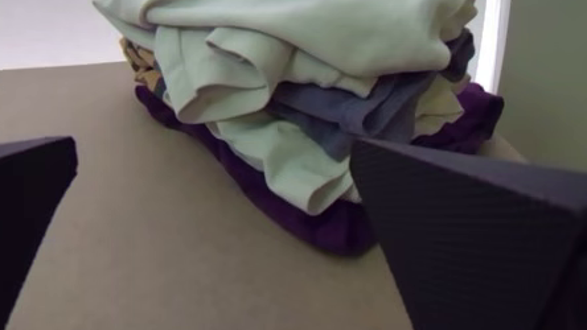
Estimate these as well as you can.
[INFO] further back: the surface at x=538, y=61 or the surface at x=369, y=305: the surface at x=538, y=61
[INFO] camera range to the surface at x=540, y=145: 75.5 centimetres
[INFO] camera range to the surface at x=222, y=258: 27.1 centimetres
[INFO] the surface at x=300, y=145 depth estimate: 30.2 centimetres
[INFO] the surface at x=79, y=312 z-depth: 22.5 centimetres
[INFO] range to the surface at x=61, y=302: 22.9 centimetres
